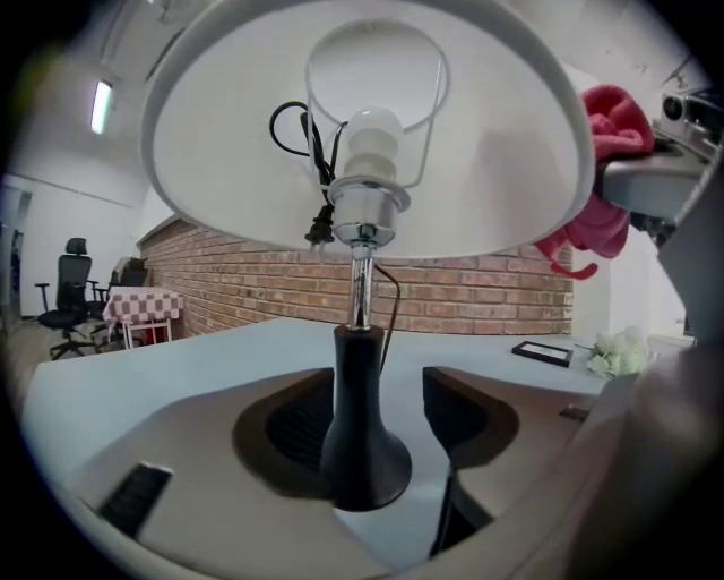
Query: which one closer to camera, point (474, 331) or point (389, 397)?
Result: point (389, 397)
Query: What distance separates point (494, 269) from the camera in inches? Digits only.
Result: 21.4
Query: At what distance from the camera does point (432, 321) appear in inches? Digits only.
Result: 23.1
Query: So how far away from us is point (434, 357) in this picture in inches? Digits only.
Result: 14.6
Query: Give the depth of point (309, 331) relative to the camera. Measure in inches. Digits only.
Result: 21.2
